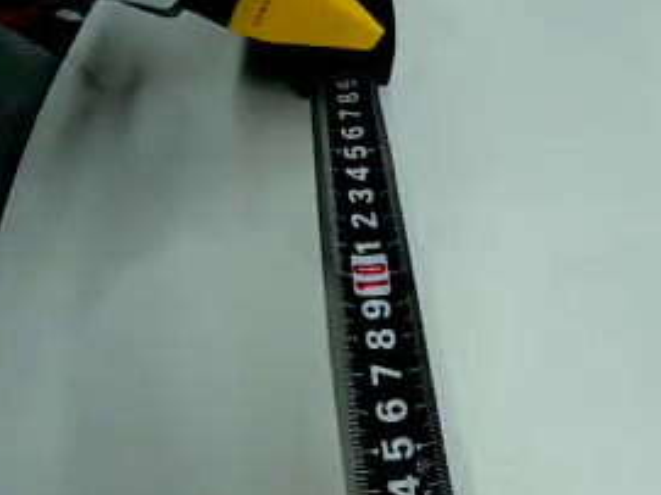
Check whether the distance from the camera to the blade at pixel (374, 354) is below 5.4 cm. Nope
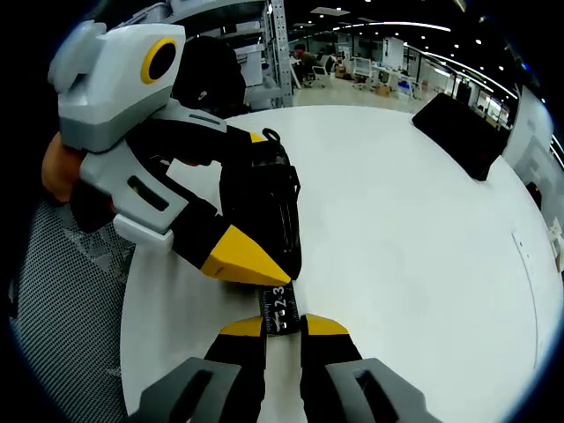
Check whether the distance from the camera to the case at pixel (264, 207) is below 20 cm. Yep
